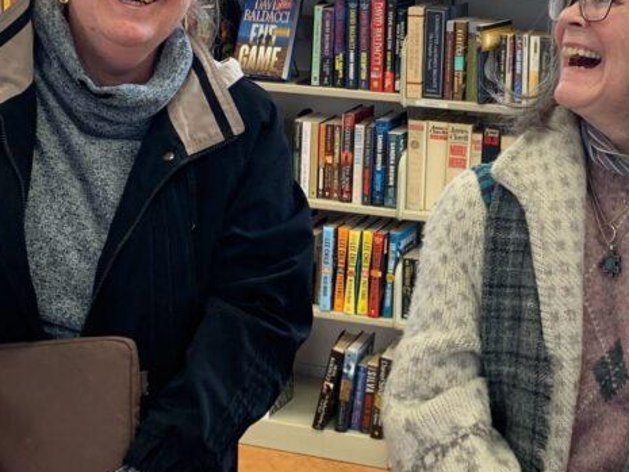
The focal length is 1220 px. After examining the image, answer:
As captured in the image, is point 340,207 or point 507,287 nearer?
point 507,287

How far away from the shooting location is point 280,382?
1610mm

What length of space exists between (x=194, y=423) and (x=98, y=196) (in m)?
0.30

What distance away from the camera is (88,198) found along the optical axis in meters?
1.53

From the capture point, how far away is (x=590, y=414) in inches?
54.8

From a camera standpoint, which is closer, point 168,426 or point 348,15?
point 168,426

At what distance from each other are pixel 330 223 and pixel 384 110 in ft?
1.38

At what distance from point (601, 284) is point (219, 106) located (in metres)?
0.54

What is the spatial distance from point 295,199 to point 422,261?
26cm

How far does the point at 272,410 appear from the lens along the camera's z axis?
12.7 ft

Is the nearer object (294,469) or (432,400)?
(432,400)

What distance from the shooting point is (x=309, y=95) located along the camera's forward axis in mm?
3930

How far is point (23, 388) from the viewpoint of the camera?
1.47 meters

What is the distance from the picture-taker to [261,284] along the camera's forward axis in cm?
156

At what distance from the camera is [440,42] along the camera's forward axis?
11.4ft

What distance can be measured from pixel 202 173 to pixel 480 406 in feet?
1.52

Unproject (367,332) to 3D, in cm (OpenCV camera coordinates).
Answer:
(17, 31, 395)

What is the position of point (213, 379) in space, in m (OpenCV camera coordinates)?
(-0.12, 0.17, 1.50)

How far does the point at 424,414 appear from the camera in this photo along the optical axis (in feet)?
4.61

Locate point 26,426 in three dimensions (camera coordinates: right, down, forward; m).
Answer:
(-0.34, 0.23, 1.48)

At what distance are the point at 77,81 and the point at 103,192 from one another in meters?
0.14
